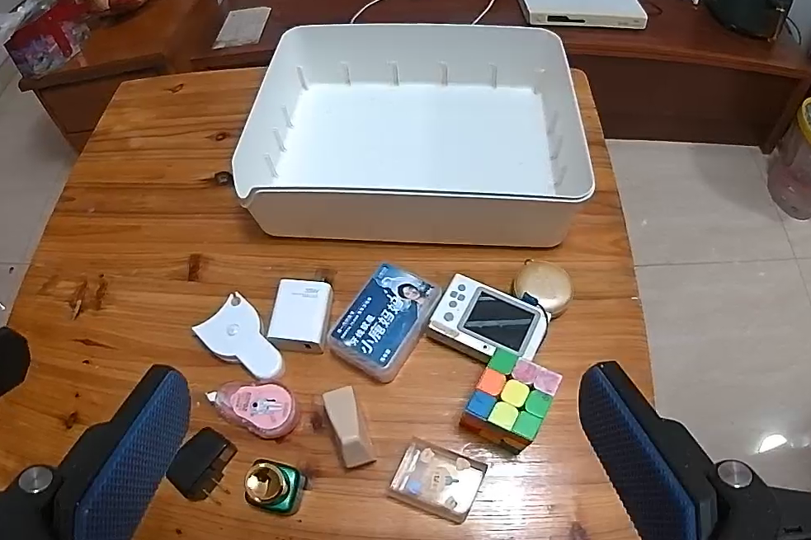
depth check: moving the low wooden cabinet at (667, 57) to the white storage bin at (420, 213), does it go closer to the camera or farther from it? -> closer
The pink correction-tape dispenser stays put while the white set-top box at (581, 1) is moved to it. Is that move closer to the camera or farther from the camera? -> closer
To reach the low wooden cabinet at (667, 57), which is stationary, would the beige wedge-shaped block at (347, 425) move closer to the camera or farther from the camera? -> farther
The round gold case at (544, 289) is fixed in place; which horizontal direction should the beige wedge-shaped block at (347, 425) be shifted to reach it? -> right
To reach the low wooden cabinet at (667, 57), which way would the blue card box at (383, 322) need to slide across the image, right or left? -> right
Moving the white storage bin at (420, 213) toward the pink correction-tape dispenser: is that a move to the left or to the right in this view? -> left
